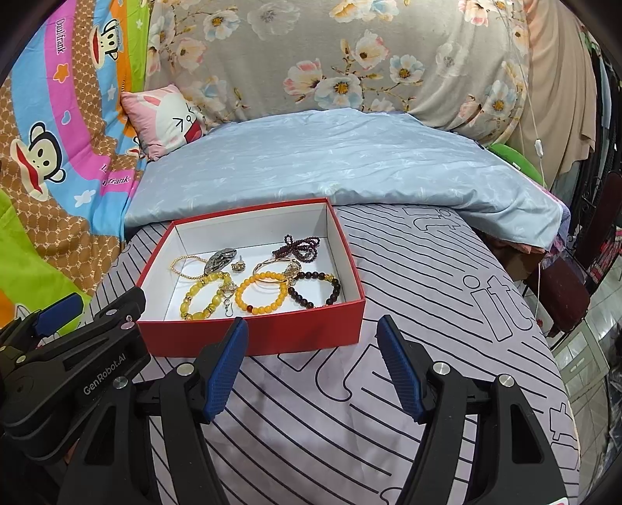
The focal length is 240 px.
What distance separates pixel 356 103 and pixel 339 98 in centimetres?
8.4

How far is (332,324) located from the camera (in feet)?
0.640

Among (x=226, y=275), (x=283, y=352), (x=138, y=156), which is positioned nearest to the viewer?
(x=283, y=352)

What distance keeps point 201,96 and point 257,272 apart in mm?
1073

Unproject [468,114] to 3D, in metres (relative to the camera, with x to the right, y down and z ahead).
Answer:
(0.748, -0.703, 0.811)

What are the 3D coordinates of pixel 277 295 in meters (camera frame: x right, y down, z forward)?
(-0.041, 0.039, 0.277)

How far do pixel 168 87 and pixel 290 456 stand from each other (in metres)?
1.318

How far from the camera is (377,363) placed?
207mm

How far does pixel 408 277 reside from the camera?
0.285 m

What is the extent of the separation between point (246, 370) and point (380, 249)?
231mm

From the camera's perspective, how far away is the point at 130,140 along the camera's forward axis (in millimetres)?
612

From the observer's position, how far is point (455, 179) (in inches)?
18.11

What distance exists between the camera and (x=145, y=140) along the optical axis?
679mm

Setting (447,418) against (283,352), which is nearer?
(447,418)

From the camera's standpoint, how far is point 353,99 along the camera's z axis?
93.9cm

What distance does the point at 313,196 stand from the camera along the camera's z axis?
0.409 metres

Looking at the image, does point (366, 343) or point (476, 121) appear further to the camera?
point (476, 121)
